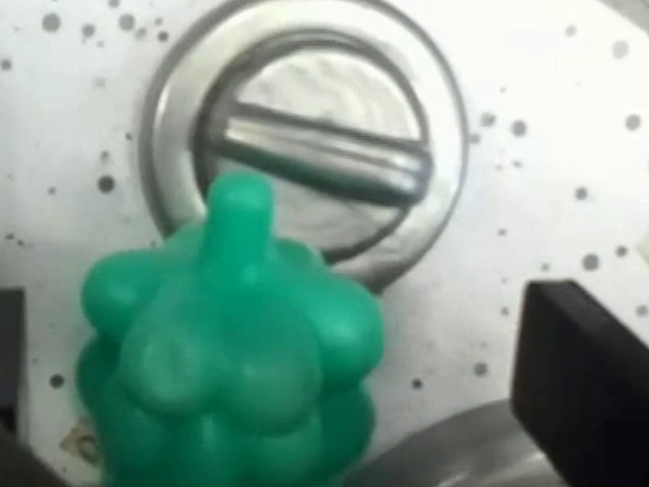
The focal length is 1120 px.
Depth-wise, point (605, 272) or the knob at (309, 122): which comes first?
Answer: The knob at (309, 122).
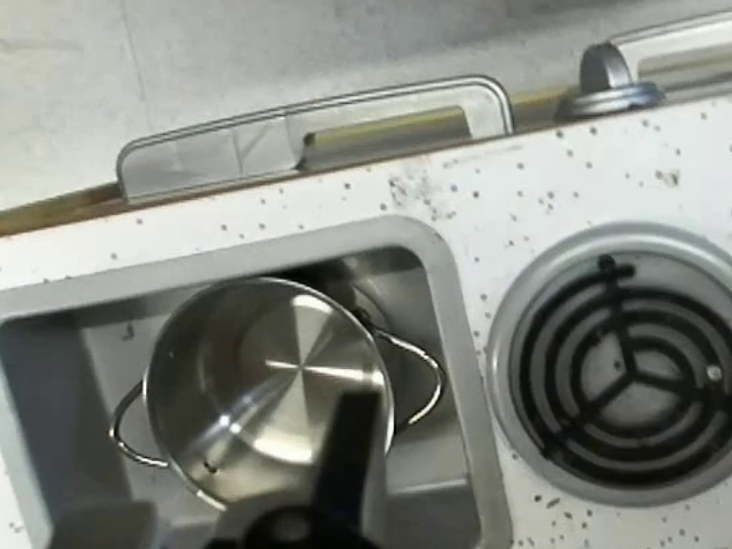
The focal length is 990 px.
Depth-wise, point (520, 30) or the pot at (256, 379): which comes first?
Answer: The pot at (256, 379).
